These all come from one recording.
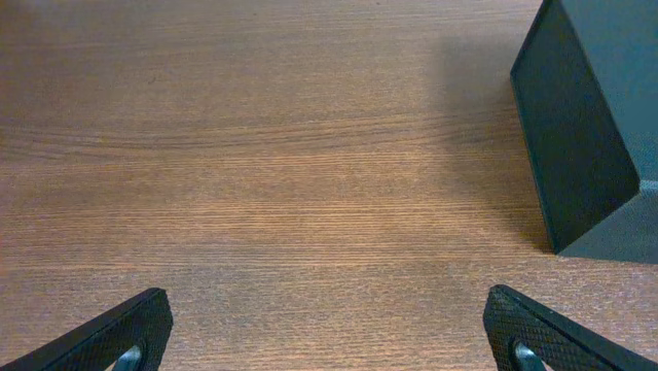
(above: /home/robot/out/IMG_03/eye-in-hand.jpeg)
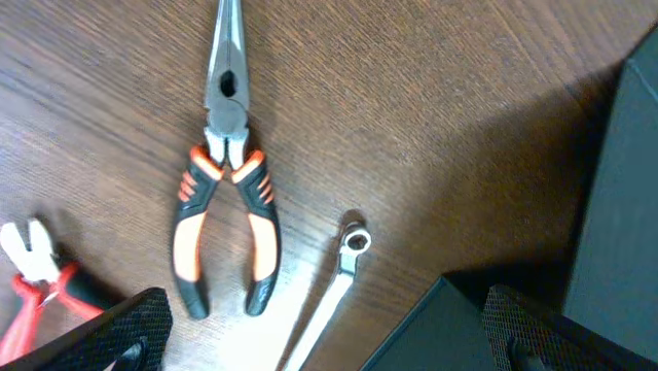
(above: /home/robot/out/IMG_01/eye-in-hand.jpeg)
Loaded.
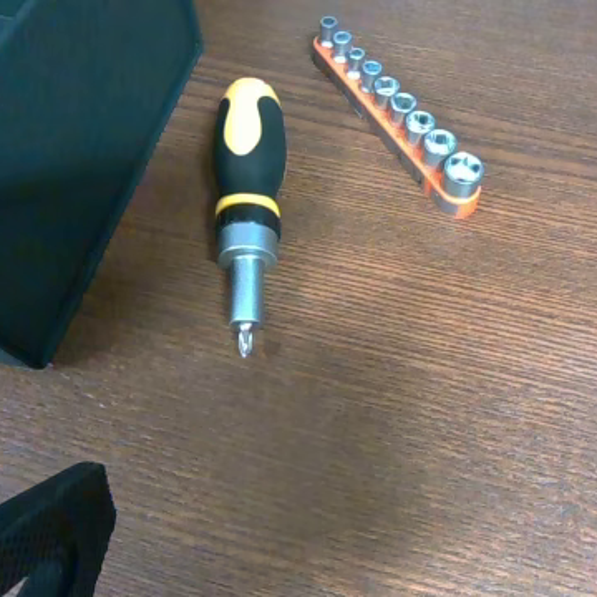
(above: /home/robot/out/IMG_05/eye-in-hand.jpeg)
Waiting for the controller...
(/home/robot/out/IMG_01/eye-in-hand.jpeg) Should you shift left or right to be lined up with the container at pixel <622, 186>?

right

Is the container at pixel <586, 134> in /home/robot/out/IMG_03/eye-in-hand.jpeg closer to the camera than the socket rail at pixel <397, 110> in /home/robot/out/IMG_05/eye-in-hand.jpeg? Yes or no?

Yes

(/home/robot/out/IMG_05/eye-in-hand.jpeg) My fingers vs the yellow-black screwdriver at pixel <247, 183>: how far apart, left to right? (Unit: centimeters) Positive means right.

-4.6

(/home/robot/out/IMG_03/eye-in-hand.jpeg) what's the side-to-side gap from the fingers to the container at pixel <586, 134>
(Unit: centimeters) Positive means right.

15.1

